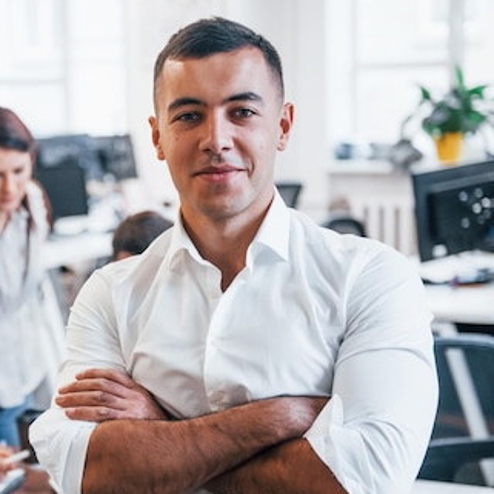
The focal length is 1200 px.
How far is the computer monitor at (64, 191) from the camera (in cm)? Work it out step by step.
Edges: (57, 164), (70, 216)
True size ≈ 27.6 cm
Size in the image = sqrt((70 - 57)^2 + (216 - 164)^2) = 54 px
Distance from the camera = focal length * true size / size in the image = 1200 * 27.6 / 54 = 613.3 cm
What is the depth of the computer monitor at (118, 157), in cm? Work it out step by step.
Edges: (112, 135), (120, 180)
True size ≈ 26.8 cm
Size in the image = sqrt((120 - 112)^2 + (180 - 135)^2) = 46 px
Distance from the camera = focal length * true size / size in the image = 1200 * 26.8 / 46 = 699.1 cm
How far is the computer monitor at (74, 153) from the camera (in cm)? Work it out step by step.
Edges: (36, 157), (99, 157)
True size ≈ 34.8 cm
Size in the image = 99 - 36 = 63 px
Distance from the camera = focal length * true size / size in the image = 1200 * 34.8 / 63 = 662.9 cm
